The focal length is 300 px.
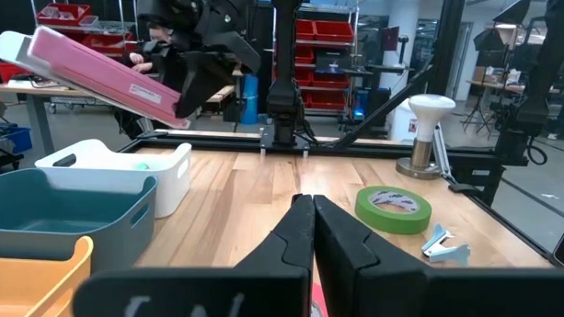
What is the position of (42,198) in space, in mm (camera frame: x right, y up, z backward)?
(-331, -56, -413)

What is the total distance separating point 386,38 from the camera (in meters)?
3.493

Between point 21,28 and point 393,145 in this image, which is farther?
point 21,28

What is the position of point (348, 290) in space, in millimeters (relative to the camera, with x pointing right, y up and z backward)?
(14, -29, -64)

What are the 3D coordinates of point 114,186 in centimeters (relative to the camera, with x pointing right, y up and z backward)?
(-23.0, -3.9, -41.0)

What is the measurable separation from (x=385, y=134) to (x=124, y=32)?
12.102ft

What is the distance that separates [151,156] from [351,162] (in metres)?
0.450

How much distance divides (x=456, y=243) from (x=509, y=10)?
14.640 feet

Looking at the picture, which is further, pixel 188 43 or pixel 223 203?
pixel 223 203

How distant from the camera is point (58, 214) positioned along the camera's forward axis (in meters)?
0.423

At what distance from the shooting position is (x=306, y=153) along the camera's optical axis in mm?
745

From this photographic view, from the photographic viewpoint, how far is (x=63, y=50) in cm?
24.4

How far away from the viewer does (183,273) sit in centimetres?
3.6

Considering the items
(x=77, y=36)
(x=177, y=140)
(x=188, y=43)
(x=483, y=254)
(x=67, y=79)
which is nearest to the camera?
(x=67, y=79)

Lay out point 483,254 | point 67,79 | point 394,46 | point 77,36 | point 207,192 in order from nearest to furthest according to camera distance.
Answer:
1. point 67,79
2. point 483,254
3. point 207,192
4. point 394,46
5. point 77,36

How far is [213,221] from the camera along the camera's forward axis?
44.9 centimetres

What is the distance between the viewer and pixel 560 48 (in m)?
0.588

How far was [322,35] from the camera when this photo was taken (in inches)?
160.91

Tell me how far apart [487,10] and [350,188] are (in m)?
5.138

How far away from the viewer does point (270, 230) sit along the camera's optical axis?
1.424 ft

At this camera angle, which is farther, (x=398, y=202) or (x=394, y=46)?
(x=394, y=46)

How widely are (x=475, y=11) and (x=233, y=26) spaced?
529.6 centimetres

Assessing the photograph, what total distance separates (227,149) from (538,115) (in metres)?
0.723
